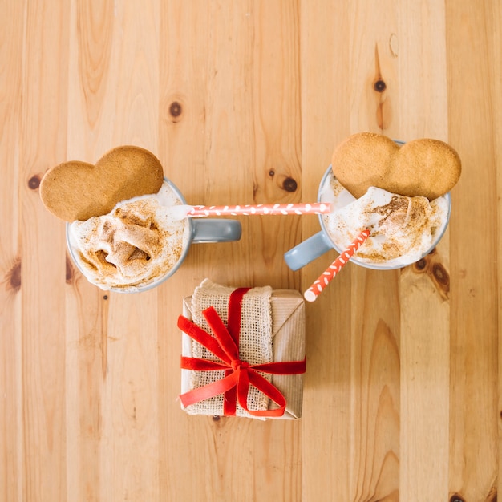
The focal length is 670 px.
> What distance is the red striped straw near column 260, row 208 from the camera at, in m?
0.472
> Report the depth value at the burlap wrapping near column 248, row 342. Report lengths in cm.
52.0
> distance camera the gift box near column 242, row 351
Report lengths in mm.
521
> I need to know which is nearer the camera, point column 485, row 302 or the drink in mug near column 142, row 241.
drink in mug near column 142, row 241
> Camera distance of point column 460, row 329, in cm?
55.9
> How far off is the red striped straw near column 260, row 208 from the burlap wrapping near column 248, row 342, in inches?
4.4
